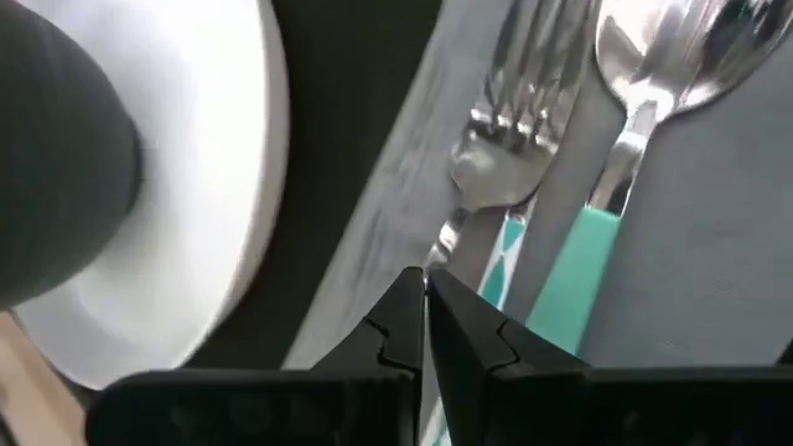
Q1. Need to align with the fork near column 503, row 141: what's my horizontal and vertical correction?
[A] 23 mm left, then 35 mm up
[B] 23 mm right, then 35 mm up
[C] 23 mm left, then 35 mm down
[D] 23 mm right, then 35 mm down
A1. B

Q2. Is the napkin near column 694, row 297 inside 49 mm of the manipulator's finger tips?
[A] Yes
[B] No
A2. B

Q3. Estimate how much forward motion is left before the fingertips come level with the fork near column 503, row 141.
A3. 28 mm

